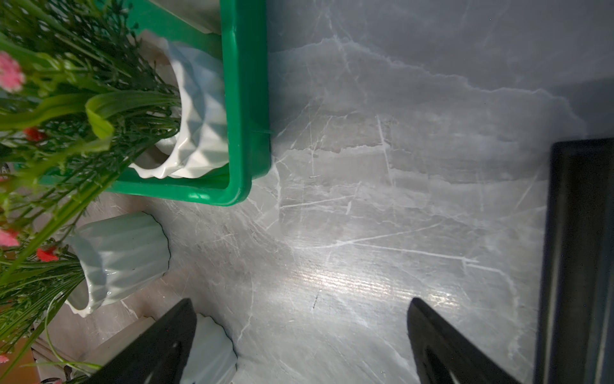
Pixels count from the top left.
the pot located at <120, 247> sideways distance from gripper	Left 20 cm.
remaining TCP advance to the pot located at <120, 247>	12 cm.
